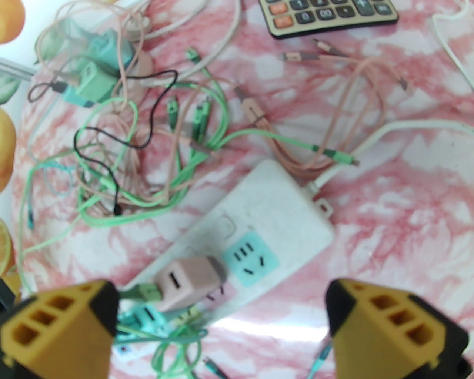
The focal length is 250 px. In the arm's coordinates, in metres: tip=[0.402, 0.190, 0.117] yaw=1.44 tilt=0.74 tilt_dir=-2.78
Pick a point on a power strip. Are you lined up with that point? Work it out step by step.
Power strip: at (267, 229)
Going straight down, the gripper lands at: (273, 265)
Offset right in the image ≈ -0.004 m
Offset up in the image ≈ 0.027 m
Image right, in the arm's axes = (cos(yaw), sin(yaw)) = (cos(1.44), sin(1.44)) = (0.130, 0.991)
Image up, in the arm's axes = (-sin(yaw), cos(yaw)) = (-0.991, 0.130)
Move = offset right · image right + offset up · image up = -0.004 · (0.130, 0.991) + 0.027 · (-0.991, 0.130) = (-0.027, 0.000) m
Goal = tip + move = (0.402, 0.190) + (-0.027, 0.000) = (0.375, 0.190) m
Length of the move = √((-0.027)² + 0.000²) = 0.027 m
Lined up (within 0.02 m)? 0.027 ≥ 0.02, so no
